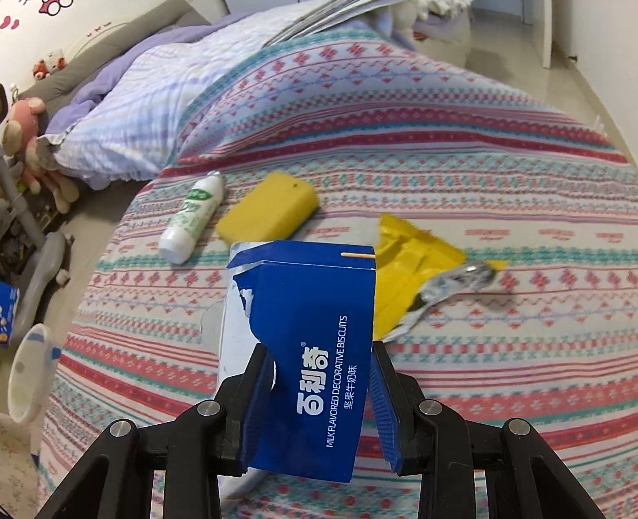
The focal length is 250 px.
### At what distance from the camera does the surface at (487, 367) appear? Roughly is fine. Tell me briefly.
Approximately 16 centimeters.

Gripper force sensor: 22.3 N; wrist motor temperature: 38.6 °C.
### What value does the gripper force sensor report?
22.3 N.

### Tell me the distance from the viewpoint to the surface at (121, 254). Roughly is fine. Tell me briefly.
The camera is 35 centimeters from the surface at (121, 254).

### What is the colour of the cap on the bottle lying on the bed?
White.

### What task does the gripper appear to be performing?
The gripper appears to be grasping a box above a patterned bed covering.

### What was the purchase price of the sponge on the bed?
The purchase price cannot be determined from the photo.

### Give the depth of the blue biscuit box located at (309, 361) relative to the camera. Roughly is fine. Tell me briefly.
Around 10 centimeters.

